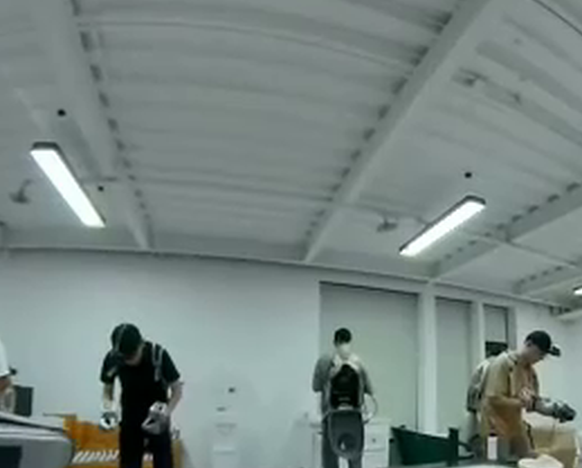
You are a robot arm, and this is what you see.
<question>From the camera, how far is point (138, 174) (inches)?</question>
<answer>117.9 inches.</answer>
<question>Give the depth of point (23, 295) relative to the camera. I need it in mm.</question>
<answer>3552 millimetres.</answer>
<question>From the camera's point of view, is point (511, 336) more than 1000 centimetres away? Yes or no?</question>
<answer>No.</answer>
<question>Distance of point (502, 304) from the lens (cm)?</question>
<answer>479.3 centimetres.</answer>
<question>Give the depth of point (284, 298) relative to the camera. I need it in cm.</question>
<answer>416.1 centimetres.</answer>
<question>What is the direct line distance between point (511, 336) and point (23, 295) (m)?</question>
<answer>6.846 metres.</answer>
